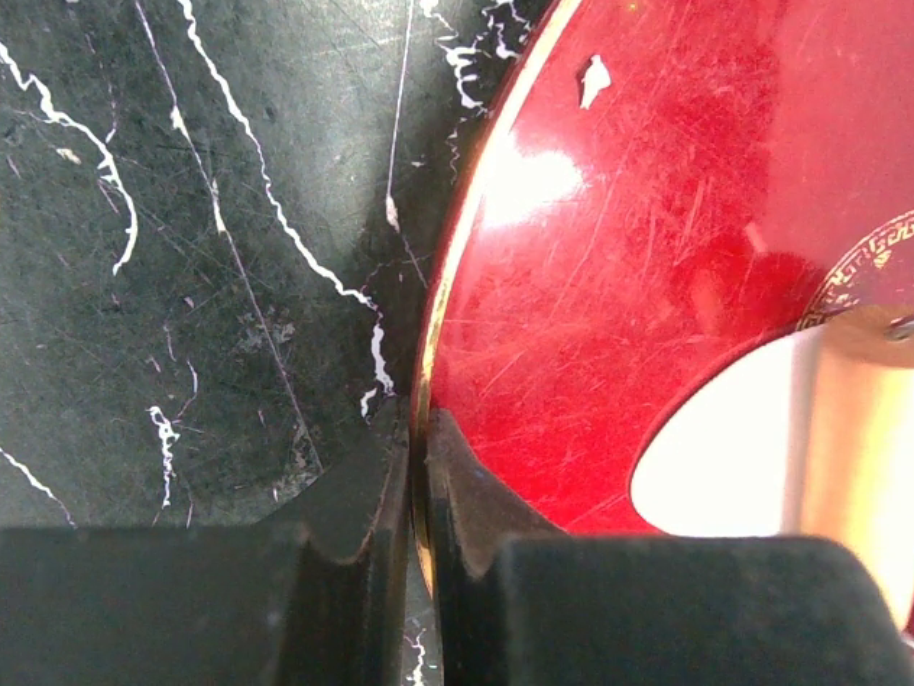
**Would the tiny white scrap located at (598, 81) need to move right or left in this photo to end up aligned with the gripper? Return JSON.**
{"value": "left"}

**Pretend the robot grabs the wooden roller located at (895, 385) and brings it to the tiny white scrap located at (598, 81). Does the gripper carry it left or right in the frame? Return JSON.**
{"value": "left"}

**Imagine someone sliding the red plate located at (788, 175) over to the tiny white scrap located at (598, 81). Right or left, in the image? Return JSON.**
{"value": "left"}

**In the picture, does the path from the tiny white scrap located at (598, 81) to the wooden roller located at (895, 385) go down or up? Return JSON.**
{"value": "down"}

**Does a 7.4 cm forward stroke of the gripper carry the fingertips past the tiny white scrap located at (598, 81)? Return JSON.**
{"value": true}

